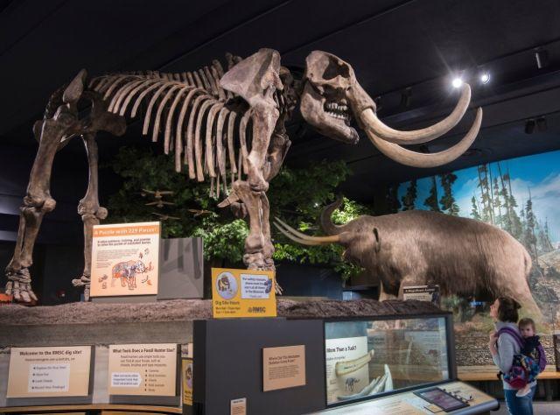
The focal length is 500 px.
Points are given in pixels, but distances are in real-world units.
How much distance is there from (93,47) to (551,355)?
6.52 metres

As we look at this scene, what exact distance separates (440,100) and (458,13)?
173 centimetres

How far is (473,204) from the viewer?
8141 millimetres

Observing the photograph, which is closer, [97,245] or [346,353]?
[346,353]

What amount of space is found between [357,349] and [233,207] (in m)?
1.70

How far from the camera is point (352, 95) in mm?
3996

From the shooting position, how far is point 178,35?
16.3ft

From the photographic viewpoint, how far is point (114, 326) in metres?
3.26

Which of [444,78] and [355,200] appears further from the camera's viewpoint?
[355,200]

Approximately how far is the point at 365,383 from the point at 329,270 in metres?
8.08

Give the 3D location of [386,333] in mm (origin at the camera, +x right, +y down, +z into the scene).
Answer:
(662, 782, 3088)

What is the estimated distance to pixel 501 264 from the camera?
20.7ft

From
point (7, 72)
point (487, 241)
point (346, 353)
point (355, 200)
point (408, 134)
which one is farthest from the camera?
point (355, 200)

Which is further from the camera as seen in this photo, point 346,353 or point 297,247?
point 297,247

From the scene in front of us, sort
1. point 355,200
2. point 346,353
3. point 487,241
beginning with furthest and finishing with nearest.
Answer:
point 355,200 > point 487,241 > point 346,353

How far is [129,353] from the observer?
3.17 meters

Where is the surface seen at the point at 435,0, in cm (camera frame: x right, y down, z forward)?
(136, -181, 434)

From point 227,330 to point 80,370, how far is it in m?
1.61

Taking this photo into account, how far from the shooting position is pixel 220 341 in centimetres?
217

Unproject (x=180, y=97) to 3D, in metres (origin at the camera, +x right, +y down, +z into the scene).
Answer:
(-0.83, -0.92, 4.14)

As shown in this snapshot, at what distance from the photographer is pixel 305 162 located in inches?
323

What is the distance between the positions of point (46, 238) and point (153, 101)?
4.35 meters

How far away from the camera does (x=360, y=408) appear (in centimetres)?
266
